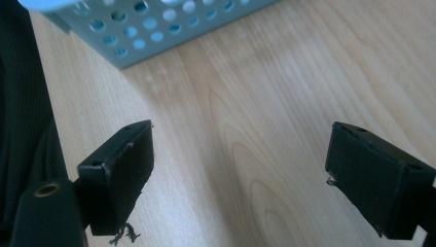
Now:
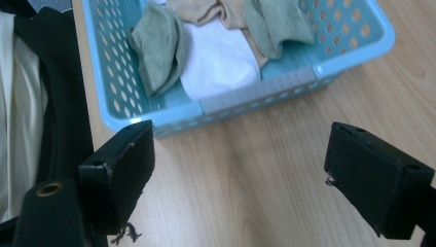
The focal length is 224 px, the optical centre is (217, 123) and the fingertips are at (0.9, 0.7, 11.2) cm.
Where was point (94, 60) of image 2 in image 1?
out of view
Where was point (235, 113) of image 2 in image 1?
[209, 24]
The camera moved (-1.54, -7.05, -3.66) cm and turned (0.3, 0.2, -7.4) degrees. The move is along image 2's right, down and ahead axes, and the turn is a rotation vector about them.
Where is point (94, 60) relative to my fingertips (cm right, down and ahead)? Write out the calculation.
In image 1: out of view, so can't triangulate
Estimated depth ≈ 16.1 cm
Right of the camera = (x − centre x) × depth / focal length = (94 − 217) × 16.1 / 224 = -8.8 cm
Down from the camera = (y − centre y) × depth / focal length = (60 − 123) × 16.1 / 224 = -4.5 cm
From the fingertips = (right, down, depth) − fingertips = (-8.8, -4.5, 16.1) − (0.9, 0.7, 11.2) = (-9.7, -5.2, 4.9) cm
Would closing now pinch that exact spot? no
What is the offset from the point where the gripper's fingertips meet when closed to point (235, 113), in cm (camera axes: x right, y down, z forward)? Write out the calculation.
In image 1: (209, 24)
Lens distortion: small
Corrected for the turn = (209, 24) rotated by (-0.3, -0.2, 7.4) degrees = (221, 25)
Parallax in y = 25 − 113 = -88 px
Pixels from centre = 25 − 123 = -98 px
Depth = (focal length × move down − pixels from centre × move ahead) / parallax = (224 × (-7.05) − (-98) × (-3.66)) / (-88) = (-1579.2 − 358.68) / (-88) = -1937.88 / (-88) = 22.0 cm
Right of the camera = (x − centre x) × depth / focal length = (235 − 217) × 22.0 / 224 = 1.8 cm
Down from the camera = (y − centre y) × depth / focal length = (113 − 123) × 22.0 / 224 = -1.0 cm
From the fingertips = (right, down, depth) − fingertips = (1.8, -1.0, 22.0) − (0.9, 0.7, 11.2) = (0.9, -1.7, 10.8) cm
Would closing now pinch that exact spot? no
